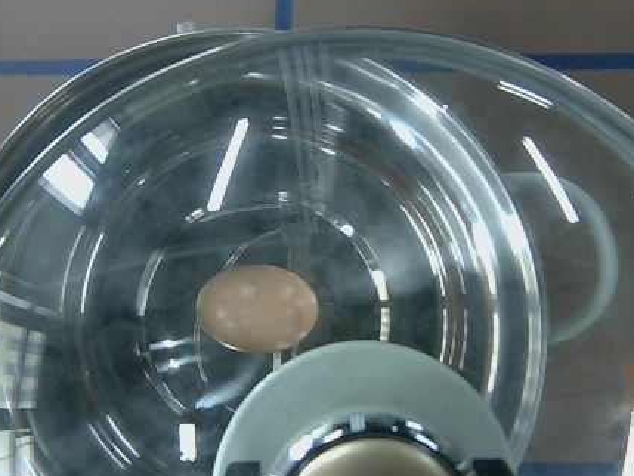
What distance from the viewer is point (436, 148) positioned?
0.765ft

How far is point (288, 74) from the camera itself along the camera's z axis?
21.6 centimetres

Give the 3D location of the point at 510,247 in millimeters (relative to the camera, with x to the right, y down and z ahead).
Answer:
(71, 4, 249)

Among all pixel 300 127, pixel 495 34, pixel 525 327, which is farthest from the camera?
pixel 495 34

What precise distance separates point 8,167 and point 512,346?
0.697 ft

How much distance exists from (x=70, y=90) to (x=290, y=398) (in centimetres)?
17.5

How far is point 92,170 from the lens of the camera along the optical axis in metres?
0.22

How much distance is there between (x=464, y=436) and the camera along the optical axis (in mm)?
162

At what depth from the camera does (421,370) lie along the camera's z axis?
6.65 inches

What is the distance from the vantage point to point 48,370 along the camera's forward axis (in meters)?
0.23

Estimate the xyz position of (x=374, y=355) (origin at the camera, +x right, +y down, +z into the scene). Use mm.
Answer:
(14, 29, 170)

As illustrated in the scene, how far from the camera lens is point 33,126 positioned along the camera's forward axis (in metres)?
0.28

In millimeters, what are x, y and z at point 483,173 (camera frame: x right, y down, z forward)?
(57, -22, 235)

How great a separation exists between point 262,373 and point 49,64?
0.26 meters

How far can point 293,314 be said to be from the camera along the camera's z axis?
259 mm

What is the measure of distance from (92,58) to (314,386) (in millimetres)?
320

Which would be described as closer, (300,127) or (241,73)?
(241,73)

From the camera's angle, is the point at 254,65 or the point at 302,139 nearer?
the point at 254,65

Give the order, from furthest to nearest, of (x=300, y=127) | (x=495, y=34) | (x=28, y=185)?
(x=495, y=34)
(x=300, y=127)
(x=28, y=185)

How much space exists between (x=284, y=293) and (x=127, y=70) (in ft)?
0.35

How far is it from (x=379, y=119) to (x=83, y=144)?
0.10m

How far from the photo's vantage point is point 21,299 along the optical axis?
21.7 cm

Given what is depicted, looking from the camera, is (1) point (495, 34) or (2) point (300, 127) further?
(1) point (495, 34)
